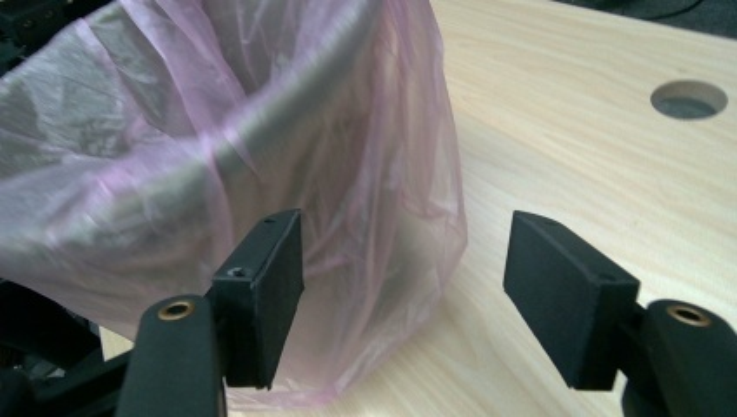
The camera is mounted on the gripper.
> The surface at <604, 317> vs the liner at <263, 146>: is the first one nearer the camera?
Yes.
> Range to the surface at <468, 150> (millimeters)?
About 347 millimeters.
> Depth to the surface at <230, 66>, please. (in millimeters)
About 259 millimeters.
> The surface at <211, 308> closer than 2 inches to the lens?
No.
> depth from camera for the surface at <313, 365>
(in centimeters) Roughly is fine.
About 22 centimeters.
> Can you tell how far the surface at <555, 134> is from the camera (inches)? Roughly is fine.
About 13 inches.
